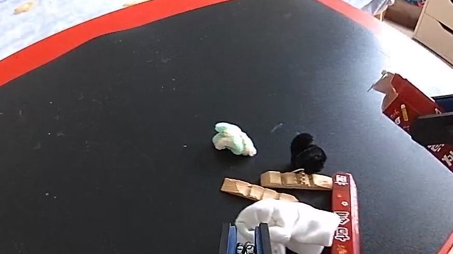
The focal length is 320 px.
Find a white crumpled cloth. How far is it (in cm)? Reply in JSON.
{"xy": [292, 227], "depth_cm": 19.7}
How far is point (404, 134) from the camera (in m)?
0.30
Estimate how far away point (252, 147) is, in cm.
26.6
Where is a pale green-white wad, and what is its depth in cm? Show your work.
Pixel: (234, 141)
Opposite edges: (215, 134), (254, 145)
Span in pixels = √((254 - 215)² + (145 - 134)²) = 41 px
Real span ≈ 3.4 cm
Depth = focal length · real span / span in pixels = 320 · 3.4 / 41 = 26.5 cm
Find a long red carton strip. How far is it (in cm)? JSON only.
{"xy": [346, 231], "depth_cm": 21.4}
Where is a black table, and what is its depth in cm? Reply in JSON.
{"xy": [60, 143], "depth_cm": 26.6}
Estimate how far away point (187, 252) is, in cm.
21.3
